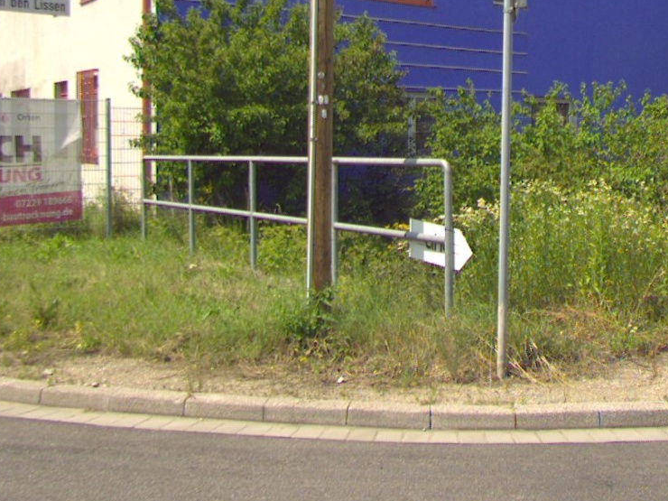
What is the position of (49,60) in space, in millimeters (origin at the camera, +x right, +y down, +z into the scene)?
(-6631, -4322, 21415)

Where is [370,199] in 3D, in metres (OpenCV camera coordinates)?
(0.66, -0.88, 15.75)

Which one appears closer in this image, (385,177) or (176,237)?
(176,237)

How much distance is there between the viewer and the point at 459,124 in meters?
14.9

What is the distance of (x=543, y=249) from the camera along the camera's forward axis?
8.05m

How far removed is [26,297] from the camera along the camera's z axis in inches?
308

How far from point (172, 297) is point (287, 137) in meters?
6.84

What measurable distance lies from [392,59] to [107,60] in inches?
221

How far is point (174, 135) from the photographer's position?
14.0 m

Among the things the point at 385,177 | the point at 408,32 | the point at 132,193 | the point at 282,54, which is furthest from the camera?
the point at 408,32

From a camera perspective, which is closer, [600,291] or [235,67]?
[600,291]

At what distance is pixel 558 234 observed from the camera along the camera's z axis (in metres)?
8.12

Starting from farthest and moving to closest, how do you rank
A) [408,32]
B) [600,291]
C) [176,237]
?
[408,32], [176,237], [600,291]

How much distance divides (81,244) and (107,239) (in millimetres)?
434

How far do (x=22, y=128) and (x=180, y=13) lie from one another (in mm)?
3945

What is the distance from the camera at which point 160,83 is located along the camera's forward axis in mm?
14554

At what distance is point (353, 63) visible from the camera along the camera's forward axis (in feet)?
47.8

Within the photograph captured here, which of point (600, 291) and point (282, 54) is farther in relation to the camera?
point (282, 54)

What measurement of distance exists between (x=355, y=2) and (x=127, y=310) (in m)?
11.4

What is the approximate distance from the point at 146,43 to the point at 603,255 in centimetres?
880

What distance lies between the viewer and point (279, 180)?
15.1 meters

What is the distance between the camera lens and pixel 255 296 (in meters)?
8.13

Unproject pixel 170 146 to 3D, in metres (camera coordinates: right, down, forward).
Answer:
(-2.44, -1.52, 13.73)
